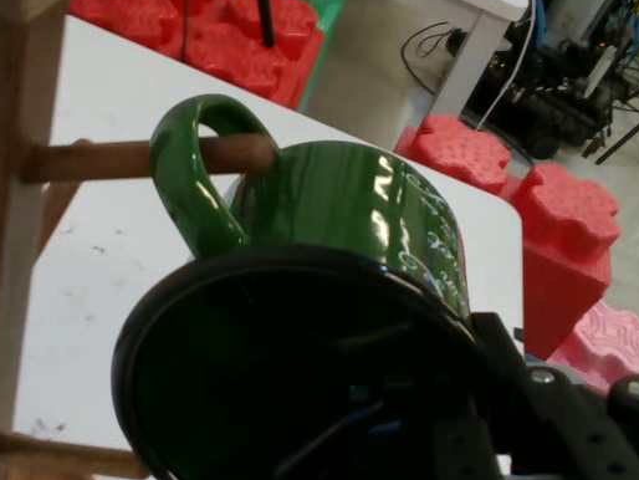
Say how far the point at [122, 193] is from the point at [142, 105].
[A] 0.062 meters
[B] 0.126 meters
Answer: B
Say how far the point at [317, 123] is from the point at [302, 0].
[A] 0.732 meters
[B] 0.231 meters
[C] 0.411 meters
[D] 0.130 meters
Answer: C
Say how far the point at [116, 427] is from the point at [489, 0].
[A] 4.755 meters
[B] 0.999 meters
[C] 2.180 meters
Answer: B
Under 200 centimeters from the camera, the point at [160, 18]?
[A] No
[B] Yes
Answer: B
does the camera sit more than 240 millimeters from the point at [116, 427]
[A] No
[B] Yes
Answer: B
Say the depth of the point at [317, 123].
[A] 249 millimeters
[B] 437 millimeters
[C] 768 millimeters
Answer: C
